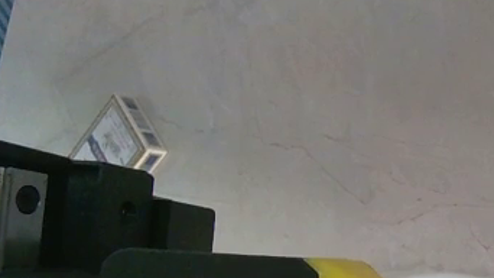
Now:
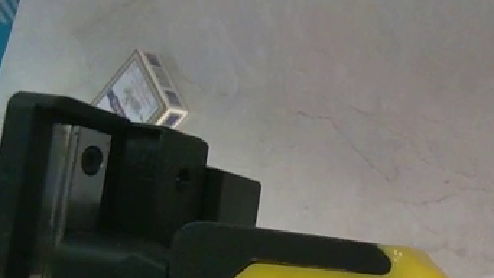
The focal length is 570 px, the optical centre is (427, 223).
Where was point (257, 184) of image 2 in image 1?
[210, 211]
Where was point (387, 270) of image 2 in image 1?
out of view
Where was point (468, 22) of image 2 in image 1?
[428, 44]
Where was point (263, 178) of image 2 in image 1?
[243, 210]
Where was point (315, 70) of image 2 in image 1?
[286, 101]
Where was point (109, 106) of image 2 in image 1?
[90, 151]
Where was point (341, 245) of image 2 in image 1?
[271, 263]
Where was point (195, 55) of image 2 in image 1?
[171, 96]
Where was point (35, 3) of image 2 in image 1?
[15, 58]
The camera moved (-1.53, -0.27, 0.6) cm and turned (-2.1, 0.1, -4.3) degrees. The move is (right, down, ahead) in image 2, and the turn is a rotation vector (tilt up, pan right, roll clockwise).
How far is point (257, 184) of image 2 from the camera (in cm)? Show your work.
Same point in image 1: (210, 211)
Lens distortion: small
Corrected for the turn = (210, 211) rotated by (2.1, -0.1, 4.3) degrees = (211, 174)
Parallax in x = 211 - 257 = -46 px
Pixels from centre = 211 - 427 = -216 px
Depth = (focal length * move right - pixels from centre * move ahead) / parallax = (570 * (-1.53) - (-216) * 0.6) / (-46) = (-872.1 - (-129.6)) / (-46) = -742.5 / (-46) = 16.1 cm
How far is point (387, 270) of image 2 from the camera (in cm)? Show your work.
Same point in image 1: out of view, so can't triangulate
Depth by eye ~ 10.7 cm
